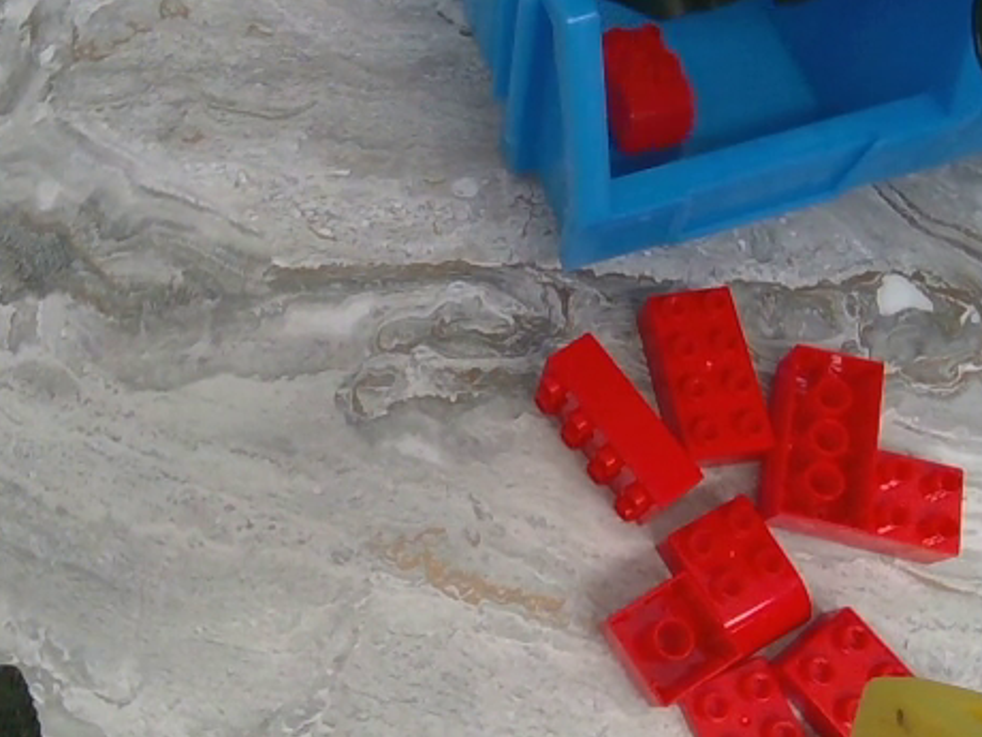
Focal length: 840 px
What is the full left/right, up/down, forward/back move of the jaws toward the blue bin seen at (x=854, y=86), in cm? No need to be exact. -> Right by 17 cm / up by 5 cm / forward by 29 cm
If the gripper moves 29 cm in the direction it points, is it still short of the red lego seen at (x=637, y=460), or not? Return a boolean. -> False
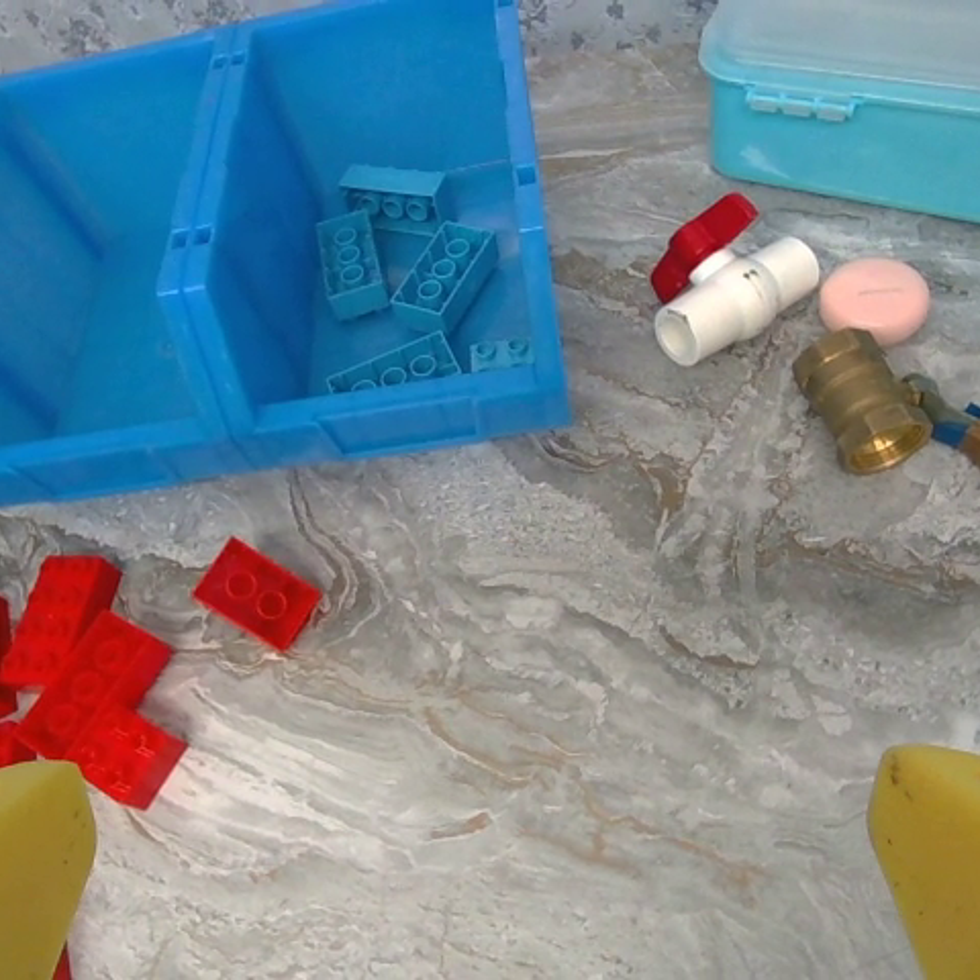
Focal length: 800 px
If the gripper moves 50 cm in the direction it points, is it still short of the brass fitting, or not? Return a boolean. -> False
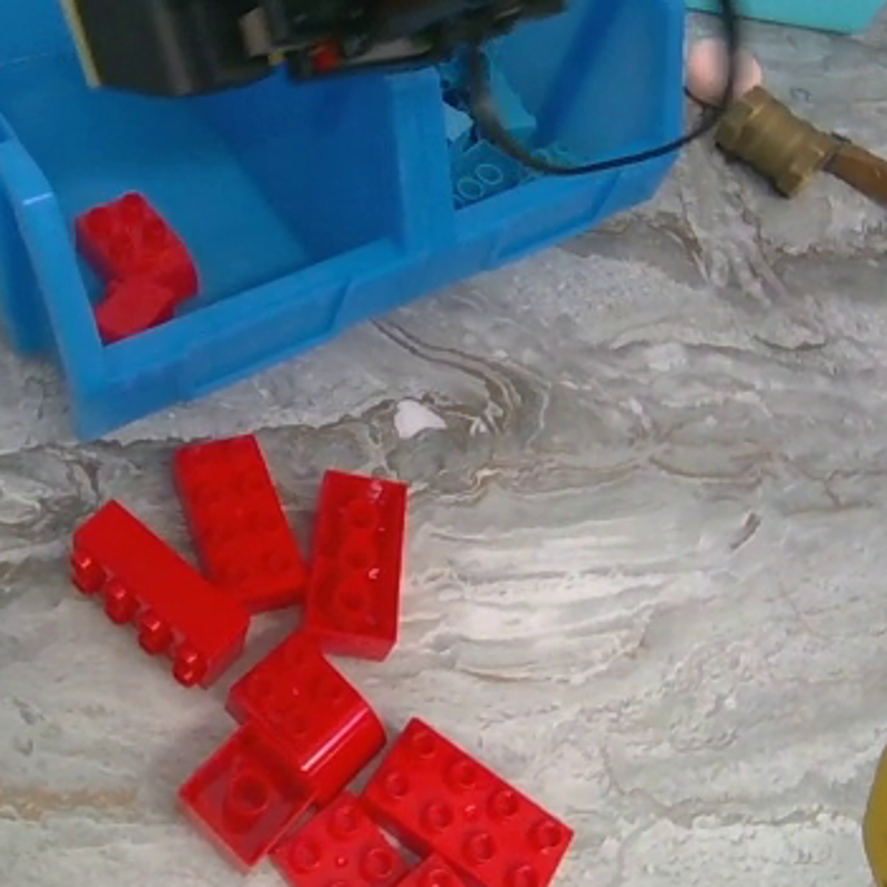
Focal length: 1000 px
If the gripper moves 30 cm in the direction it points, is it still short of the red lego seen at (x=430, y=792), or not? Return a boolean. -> False
